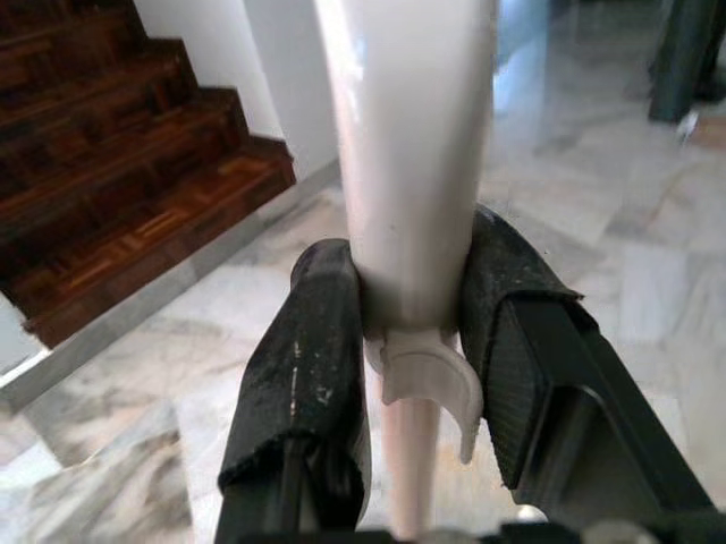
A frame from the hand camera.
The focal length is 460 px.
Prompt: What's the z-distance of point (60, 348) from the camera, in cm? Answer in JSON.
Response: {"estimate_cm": 113.7}

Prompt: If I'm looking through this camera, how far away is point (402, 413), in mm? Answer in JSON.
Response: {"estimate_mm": 101}

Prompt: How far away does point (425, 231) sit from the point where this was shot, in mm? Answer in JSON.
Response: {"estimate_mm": 71}

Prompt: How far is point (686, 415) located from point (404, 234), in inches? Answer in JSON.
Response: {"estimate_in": 38.3}

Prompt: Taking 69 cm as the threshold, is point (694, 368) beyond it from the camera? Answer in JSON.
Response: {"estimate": true}

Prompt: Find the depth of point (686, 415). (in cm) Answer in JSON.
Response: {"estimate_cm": 81.3}

